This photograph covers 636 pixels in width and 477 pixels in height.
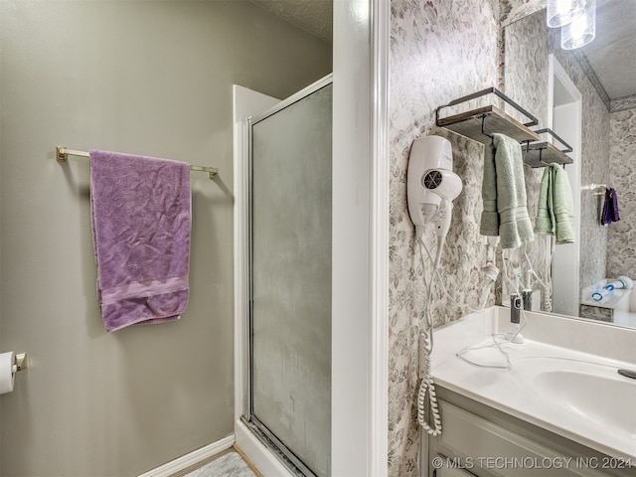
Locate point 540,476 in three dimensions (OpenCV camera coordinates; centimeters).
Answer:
(52, 55, 72)

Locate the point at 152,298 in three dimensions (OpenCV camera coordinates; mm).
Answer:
(-693, 252, 1295)

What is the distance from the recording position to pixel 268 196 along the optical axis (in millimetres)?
1410

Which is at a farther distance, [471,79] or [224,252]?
[224,252]

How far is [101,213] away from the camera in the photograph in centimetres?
117

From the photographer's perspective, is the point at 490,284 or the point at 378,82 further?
the point at 490,284

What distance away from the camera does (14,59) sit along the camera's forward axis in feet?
3.47

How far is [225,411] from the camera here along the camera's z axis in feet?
5.18

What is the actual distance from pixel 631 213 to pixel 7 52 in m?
2.14

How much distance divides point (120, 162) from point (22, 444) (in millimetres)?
1060

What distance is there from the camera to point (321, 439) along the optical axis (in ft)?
3.72

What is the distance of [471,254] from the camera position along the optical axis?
3.92 ft

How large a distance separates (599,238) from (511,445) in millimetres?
779

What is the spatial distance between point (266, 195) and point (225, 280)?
50cm

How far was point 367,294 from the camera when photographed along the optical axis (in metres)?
0.79

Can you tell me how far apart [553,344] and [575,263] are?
0.31m

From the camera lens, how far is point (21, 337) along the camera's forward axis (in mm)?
1079

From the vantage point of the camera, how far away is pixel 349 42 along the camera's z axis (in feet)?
2.81

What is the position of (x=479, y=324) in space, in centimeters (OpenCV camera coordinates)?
(62, 33, 119)

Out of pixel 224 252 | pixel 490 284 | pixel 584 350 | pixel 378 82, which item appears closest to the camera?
pixel 378 82

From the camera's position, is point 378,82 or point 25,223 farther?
point 25,223

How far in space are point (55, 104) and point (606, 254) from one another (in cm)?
202

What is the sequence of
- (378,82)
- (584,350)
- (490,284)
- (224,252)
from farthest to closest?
(224,252)
(490,284)
(584,350)
(378,82)
